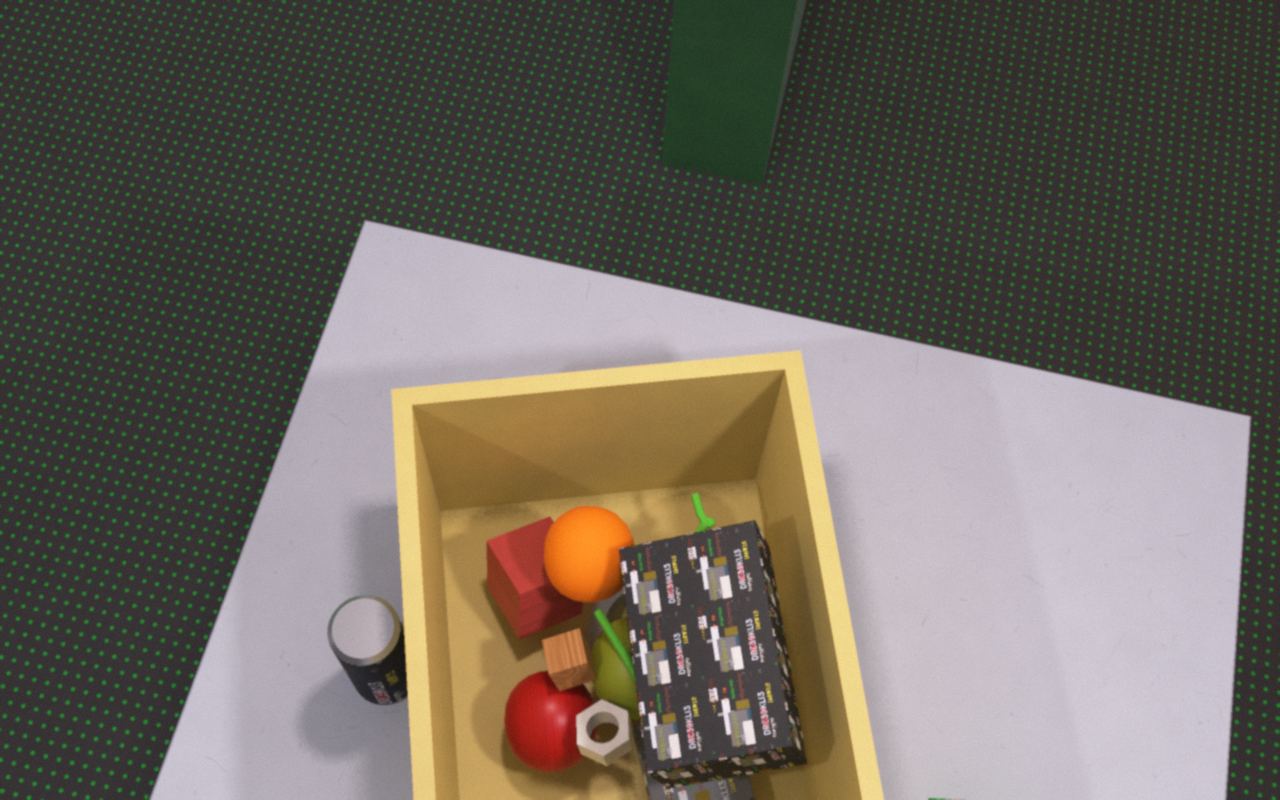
- Along the viewing direction, how far away is pixel column 1117, row 138? In cm, please.
- 228.0 cm, roughly.
- Which is farther out, pixel column 441, row 168 or the box at pixel column 710, row 657?
- Pixel column 441, row 168, by depth.
- What is the true 3D distance from pixel column 619, row 438 to pixel column 1057, row 213? In cm, please.
- Estimated: 128.6 cm.
